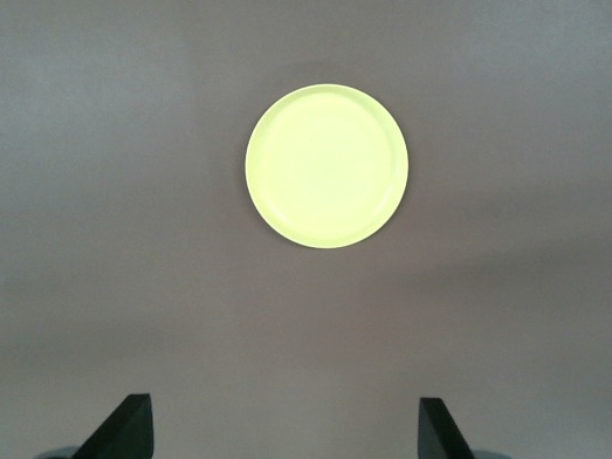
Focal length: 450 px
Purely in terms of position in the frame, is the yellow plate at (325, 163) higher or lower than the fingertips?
In the frame, the yellow plate at (325, 163) appears higher than the fingertips.
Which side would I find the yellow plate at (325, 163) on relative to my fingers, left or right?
Going by the photo, right.
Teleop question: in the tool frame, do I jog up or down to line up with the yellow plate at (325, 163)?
The gripper should go up.
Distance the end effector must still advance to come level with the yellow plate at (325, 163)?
37.5 cm or so.
